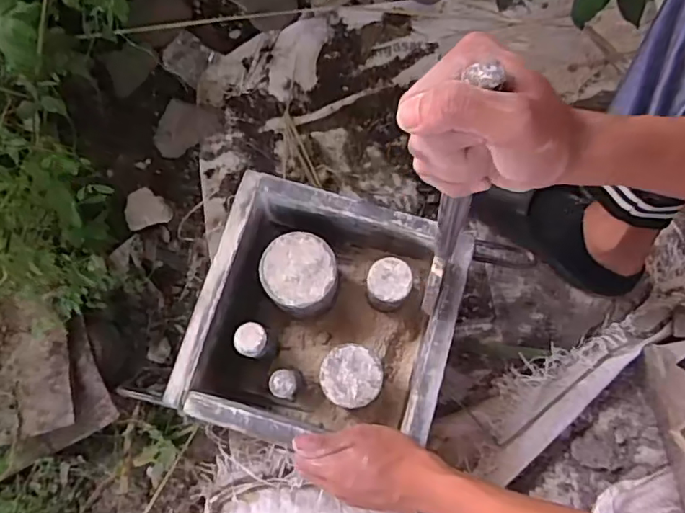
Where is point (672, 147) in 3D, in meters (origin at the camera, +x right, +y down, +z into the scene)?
(0.171, -0.057, 0.289)

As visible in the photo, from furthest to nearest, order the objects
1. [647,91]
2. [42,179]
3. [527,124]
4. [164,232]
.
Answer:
1. [164,232]
2. [42,179]
3. [647,91]
4. [527,124]

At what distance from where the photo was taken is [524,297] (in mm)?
662

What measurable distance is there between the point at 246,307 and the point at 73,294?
186 mm

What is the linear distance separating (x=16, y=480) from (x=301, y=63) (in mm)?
593

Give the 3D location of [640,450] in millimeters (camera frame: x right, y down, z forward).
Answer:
(335, 218, 625)

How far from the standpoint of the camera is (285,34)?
28.27 inches

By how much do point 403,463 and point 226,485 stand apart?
0.230 metres

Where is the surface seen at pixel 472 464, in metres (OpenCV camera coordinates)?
(0.141, 0.226, 0.604)

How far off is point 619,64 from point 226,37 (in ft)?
1.682

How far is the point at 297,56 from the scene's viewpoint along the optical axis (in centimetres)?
72.4

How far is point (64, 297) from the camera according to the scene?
0.604 m

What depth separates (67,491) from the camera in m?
0.611

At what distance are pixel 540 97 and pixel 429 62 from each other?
0.511m

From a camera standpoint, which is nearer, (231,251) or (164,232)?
(231,251)

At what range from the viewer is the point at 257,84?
2.344 ft

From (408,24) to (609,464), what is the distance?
1.936ft

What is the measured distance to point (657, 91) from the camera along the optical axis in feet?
1.495

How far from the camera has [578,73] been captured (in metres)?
0.731

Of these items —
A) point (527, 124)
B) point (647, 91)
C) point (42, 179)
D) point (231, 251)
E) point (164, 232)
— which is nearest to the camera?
point (527, 124)

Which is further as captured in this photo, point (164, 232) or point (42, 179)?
point (164, 232)

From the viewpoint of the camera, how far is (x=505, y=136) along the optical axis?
25.4cm

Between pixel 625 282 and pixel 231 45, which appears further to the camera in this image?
pixel 231 45
